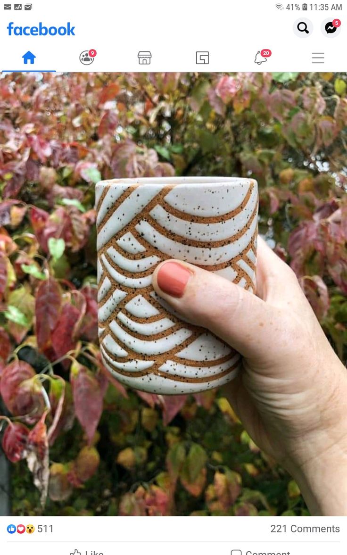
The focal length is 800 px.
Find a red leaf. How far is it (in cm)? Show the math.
Position in the image: (86, 398)
Endpoints: (78, 362), (90, 444)
Size in pixels = √((90 − 78)² + (444 − 362)²) = 83 px
Physical size ≈ 6.4 cm
Distance = focal length × physical size ÷ size in pixels = 800 × 6.4 ÷ 83 = 61.7 cm
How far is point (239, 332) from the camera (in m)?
0.47
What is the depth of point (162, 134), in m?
0.81
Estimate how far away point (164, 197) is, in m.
0.45
